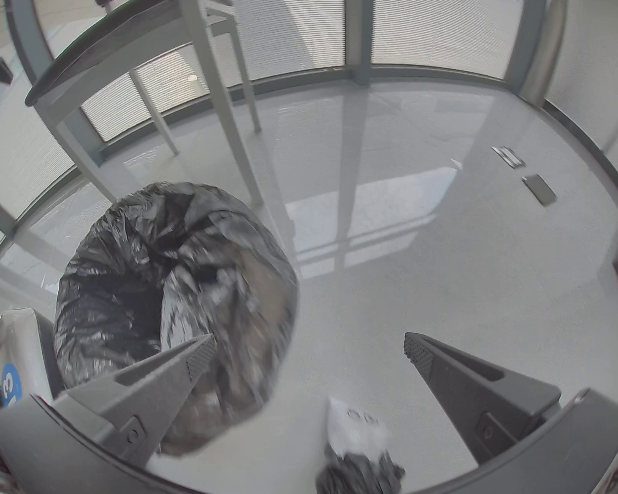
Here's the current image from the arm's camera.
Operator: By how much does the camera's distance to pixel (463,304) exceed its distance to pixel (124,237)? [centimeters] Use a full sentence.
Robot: Seen from the camera, pixel (463,304) lies further off than pixel (124,237) by about 15.2 centimeters.
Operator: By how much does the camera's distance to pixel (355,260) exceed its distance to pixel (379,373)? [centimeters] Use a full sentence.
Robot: Seen from the camera, pixel (355,260) lies further off than pixel (379,373) by about 9.7 centimeters.
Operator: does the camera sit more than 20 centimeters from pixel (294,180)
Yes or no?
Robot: yes
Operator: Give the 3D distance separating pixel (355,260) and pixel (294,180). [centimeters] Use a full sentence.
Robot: The 3D distance between pixel (355,260) and pixel (294,180) comes to 26.1 centimeters.
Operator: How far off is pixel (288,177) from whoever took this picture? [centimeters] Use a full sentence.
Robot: The range from the camera to pixel (288,177) is 50.5 centimeters.
